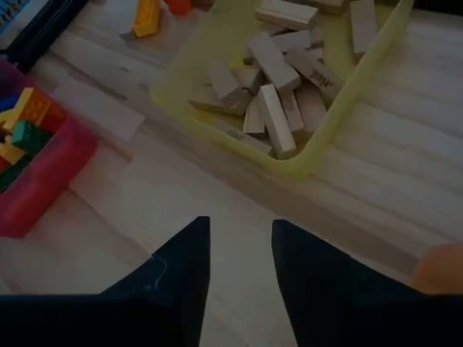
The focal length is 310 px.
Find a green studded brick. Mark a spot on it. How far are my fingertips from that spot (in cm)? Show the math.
Where the fingertips would meet: pixel (245, 228), depth ≈ 10.9 cm
Green studded brick: pixel (31, 139), depth ≈ 40.4 cm
Ahead = object depth − fingertip depth = 40.4 − 10.9 = 29.5 cm
Right of the fingertips ≈ -24.8 cm
Down from the fingertips ≈ -6.5 cm
Straight-line distance = √(ahead² + right² + down²) = √(29.5² + (-24.8)² + (-6.5)²) = 39.1 cm
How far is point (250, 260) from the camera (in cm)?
29.8
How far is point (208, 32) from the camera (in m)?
0.368
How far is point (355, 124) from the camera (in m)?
0.315
